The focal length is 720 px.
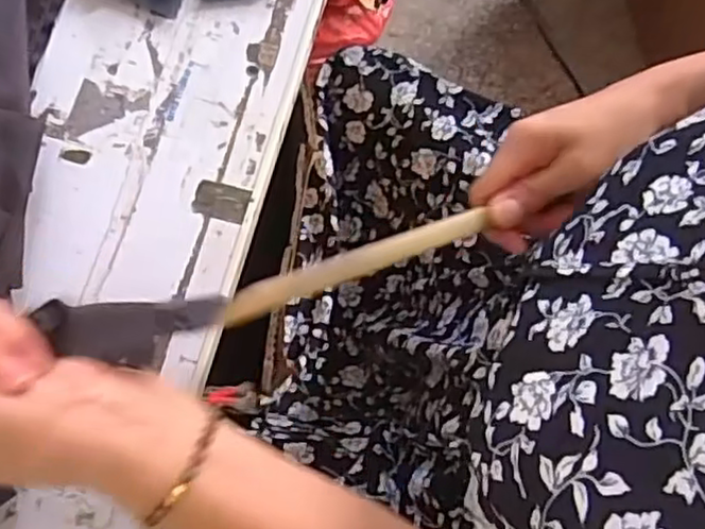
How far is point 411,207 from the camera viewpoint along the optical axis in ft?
2.35

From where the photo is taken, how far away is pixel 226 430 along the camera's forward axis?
1.153 ft

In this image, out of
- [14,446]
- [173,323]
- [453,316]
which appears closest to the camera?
[14,446]

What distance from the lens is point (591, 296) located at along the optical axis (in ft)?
1.06

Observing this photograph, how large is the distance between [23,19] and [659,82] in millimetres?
390

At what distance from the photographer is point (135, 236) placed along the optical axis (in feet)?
1.40

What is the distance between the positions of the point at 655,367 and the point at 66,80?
37.2 cm

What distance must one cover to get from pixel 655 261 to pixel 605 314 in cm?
3.0

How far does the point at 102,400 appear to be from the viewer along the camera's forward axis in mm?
320

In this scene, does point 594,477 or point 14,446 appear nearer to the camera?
point 594,477

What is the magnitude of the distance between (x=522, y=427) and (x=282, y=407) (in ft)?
1.30

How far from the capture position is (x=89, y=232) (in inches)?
16.62

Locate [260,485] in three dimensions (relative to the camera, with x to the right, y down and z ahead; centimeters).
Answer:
(-4.4, 10.6, 34.3)

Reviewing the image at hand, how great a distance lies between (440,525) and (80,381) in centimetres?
28.0

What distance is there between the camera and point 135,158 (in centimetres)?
43.8

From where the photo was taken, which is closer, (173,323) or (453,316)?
(173,323)

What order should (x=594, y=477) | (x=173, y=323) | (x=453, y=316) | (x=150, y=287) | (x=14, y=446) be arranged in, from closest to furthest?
(x=594, y=477) → (x=14, y=446) → (x=173, y=323) → (x=150, y=287) → (x=453, y=316)

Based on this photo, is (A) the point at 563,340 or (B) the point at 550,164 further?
(B) the point at 550,164

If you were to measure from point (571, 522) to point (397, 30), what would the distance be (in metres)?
1.19

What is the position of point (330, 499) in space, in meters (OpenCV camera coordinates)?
(-0.011, 0.121, 0.369)

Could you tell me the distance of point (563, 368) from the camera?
309 mm

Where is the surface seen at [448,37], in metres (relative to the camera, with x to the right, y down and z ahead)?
(0.179, -0.422, 1.336)

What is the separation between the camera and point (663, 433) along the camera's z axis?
0.26m
